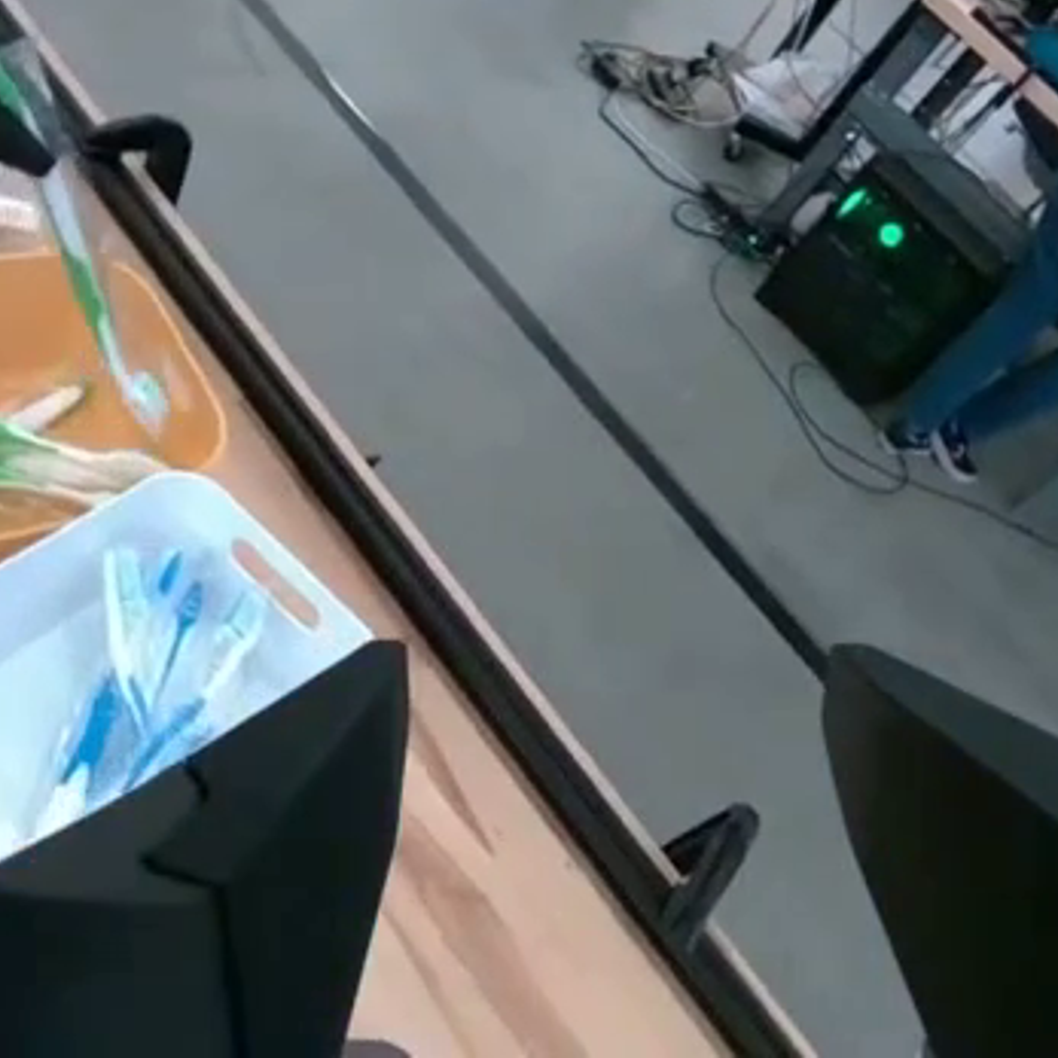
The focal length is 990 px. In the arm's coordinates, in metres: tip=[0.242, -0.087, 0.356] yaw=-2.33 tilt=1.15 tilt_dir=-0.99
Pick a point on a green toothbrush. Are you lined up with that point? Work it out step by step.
Green toothbrush: at (71, 218)
Going straight down, the gripper lands: below the picture
Offset right in the picture ≈ -0.113 m
Offset up in the picture ≈ 0.272 m
Picture right, in the arm's axes = (cos(yaw), sin(yaw)) = (cos(-2.33), sin(-2.33)) = (-0.688, -0.725)
Picture up, in the arm's axes = (-sin(yaw), cos(yaw)) = (0.725, -0.688)
Move = offset right × picture right + offset up × picture up = -0.113 × (-0.688, -0.725) + 0.272 × (0.725, -0.688) = (0.275, -0.105) m
Target = tip + move = (0.242, -0.087) + (0.275, -0.105) = (0.517, -0.192) m
Distance to move = √(0.275² + (-0.105)²) = 0.294 m
Lined up (within 0.02 m)? 0.294 ≥ 0.02, so no
